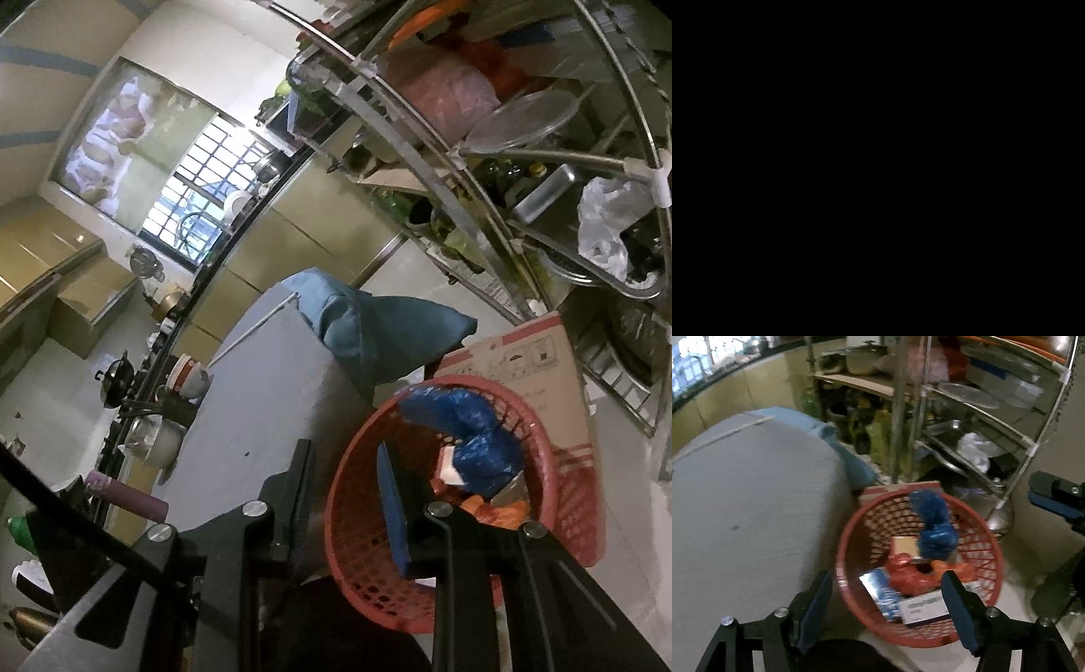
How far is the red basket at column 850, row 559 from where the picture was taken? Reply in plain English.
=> The red basket at column 850, row 559 sits 277 mm from the camera.
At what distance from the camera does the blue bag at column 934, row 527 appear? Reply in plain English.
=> The camera sees the blue bag at column 934, row 527 at a depth of 310 mm.
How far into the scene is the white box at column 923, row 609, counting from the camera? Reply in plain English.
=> From the viewpoint of this photo, the white box at column 923, row 609 is 245 mm away.
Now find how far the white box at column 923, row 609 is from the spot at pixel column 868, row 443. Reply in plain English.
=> A string stretched from the spot at pixel column 868, row 443 to the white box at column 923, row 609 would measure 808 mm.
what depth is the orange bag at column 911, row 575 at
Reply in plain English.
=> The orange bag at column 911, row 575 sits 284 mm from the camera.
